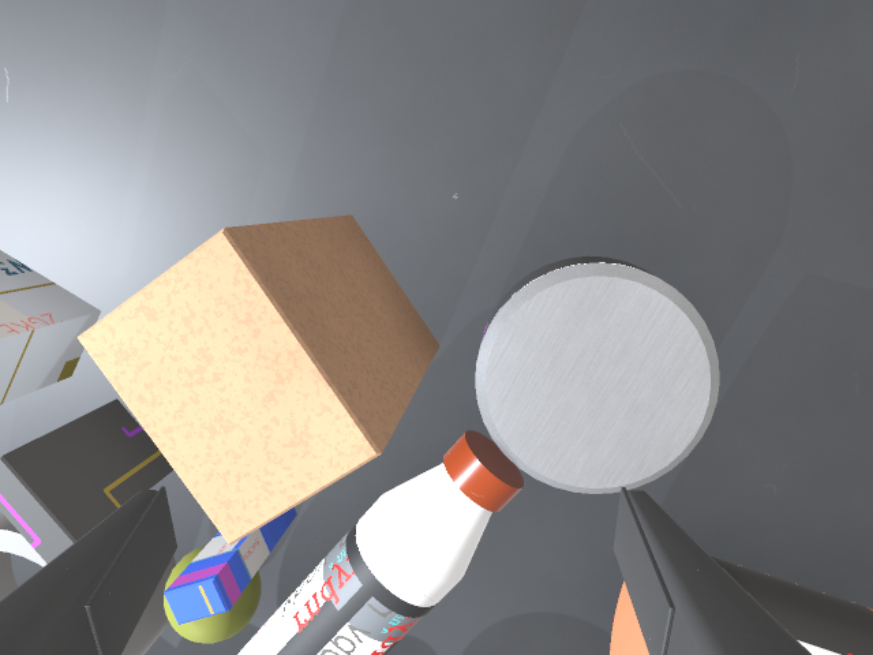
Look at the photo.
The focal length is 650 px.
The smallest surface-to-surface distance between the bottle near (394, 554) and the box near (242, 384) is 3 cm.
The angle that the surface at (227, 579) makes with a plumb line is 0°.
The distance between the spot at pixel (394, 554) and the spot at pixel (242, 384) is 12 cm.
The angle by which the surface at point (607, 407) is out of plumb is 90°.
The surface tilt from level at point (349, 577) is 36°.
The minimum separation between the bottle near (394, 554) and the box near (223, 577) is 2 cm.
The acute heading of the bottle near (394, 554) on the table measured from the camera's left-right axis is 50°.
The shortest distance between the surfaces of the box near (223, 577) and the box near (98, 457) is 3 cm.
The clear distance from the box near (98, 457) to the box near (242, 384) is 8 cm.
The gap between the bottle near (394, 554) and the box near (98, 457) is 7 cm.
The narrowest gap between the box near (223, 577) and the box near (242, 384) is 5 cm.
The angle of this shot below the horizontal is 77°.
